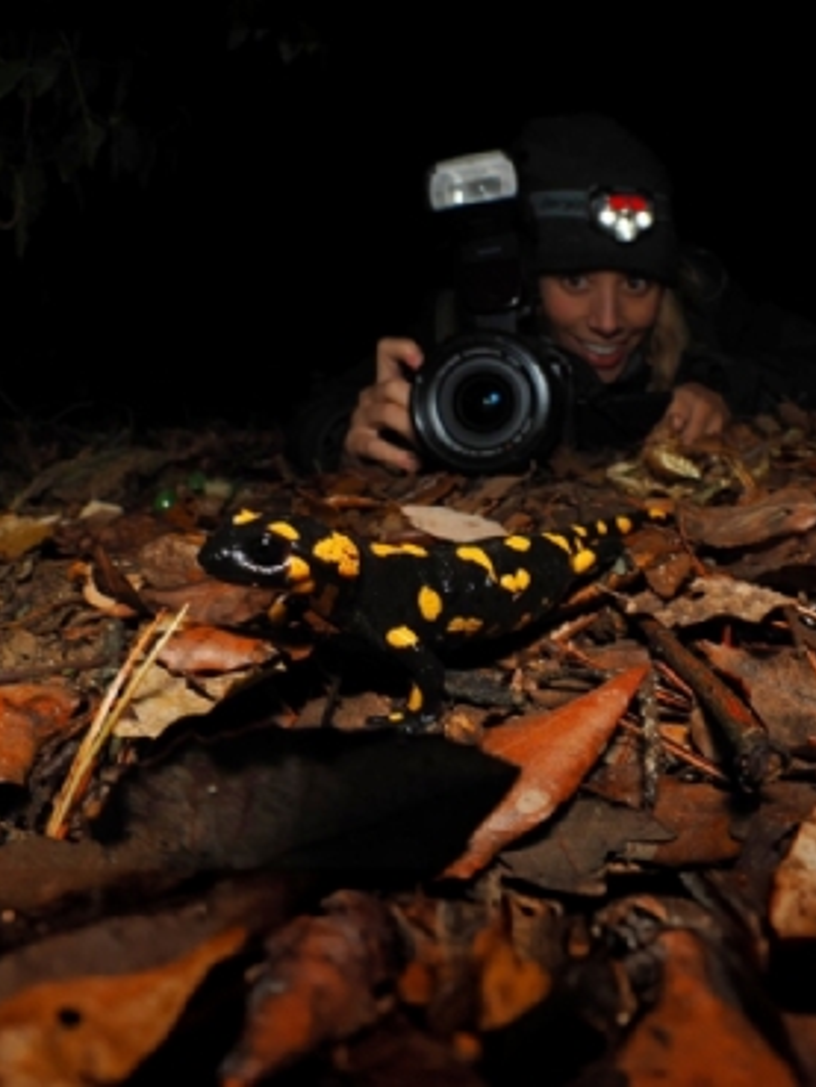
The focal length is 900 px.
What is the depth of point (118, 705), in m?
0.24
